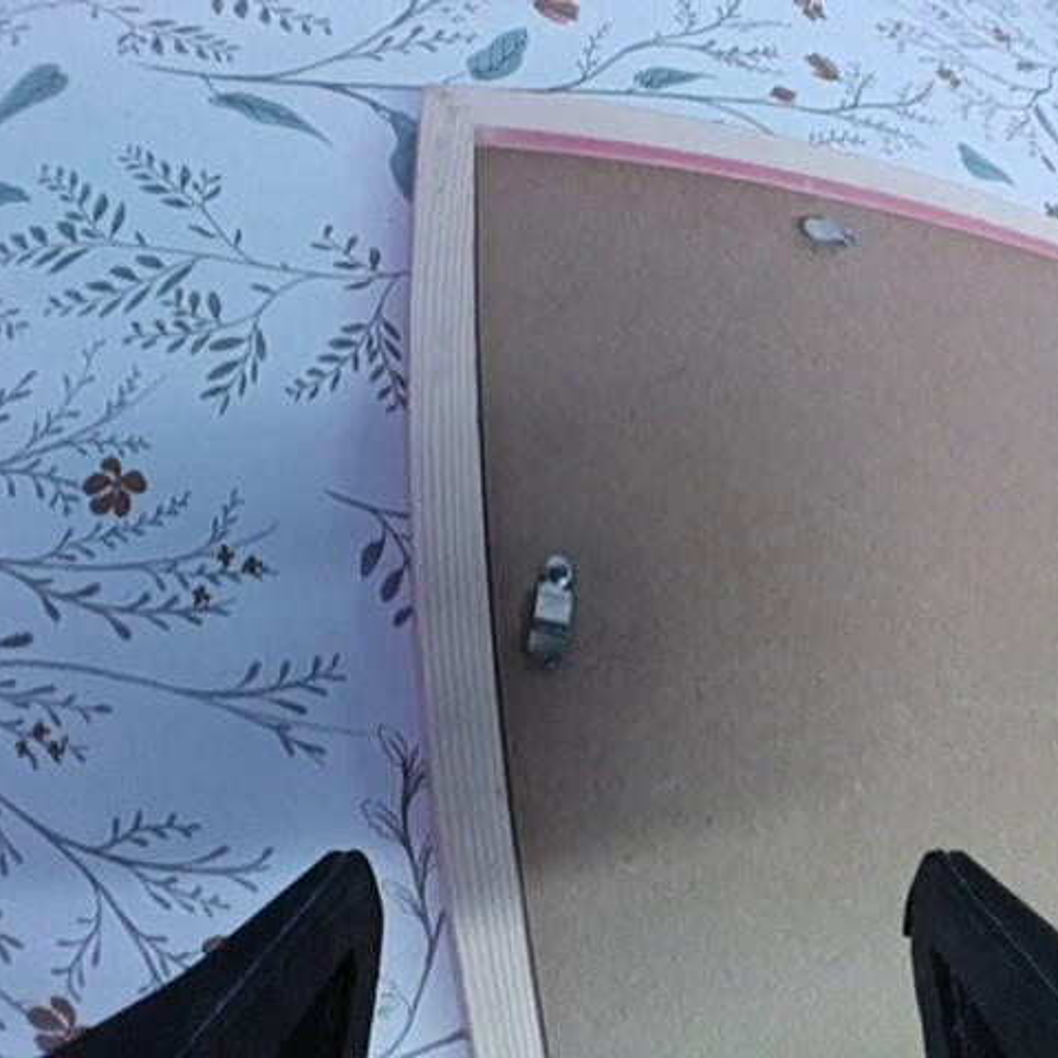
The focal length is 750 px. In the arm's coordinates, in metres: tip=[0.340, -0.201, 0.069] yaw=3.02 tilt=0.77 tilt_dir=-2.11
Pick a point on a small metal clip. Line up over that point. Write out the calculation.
Small metal clip: pixel (549, 629)
Where the gripper would land: (532, 824)
Offset right in the image ≈ 0.001 m
Offset up in the image ≈ 0.043 m
Image right, in the arm's axes = (cos(yaw), sin(yaw)) = (cos(3.02), sin(3.02)) = (-0.993, 0.121)
Image up, in the arm's axes = (-sin(yaw), cos(yaw)) = (-0.121, -0.993)
Move = offset right × image right + offset up × image up = 0.001 × (-0.993, 0.121) + 0.043 × (-0.121, -0.993) = (-0.006, -0.043) m
New position = tip + move = (0.340, -0.201) + (-0.006, -0.043) = (0.334, -0.244) m
Length of the move = √((-0.006)² + (-0.043)²) = 0.043 m
Lined up to begin with (within 0.02 m)? 0.043 ≥ 0.02, so no
